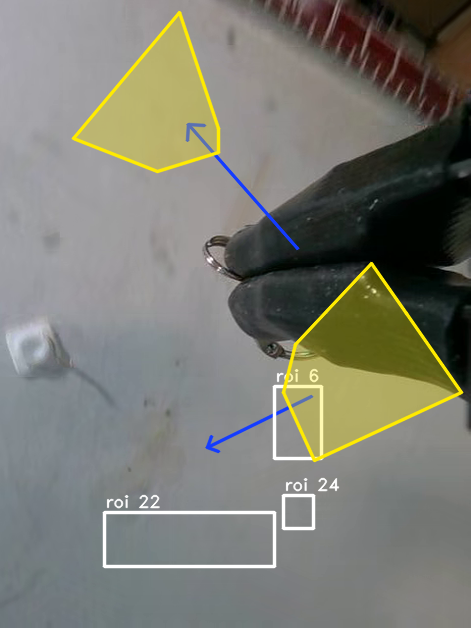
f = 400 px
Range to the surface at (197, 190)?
413 millimetres.
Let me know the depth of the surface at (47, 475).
366 millimetres.
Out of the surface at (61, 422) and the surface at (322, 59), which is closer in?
The surface at (61, 422).
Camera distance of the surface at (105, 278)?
381 millimetres.
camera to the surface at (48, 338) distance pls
363 millimetres.
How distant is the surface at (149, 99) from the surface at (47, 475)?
375 millimetres.
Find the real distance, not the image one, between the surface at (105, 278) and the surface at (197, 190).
131 millimetres.
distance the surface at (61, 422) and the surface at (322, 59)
481 millimetres.
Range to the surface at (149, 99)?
396 millimetres.
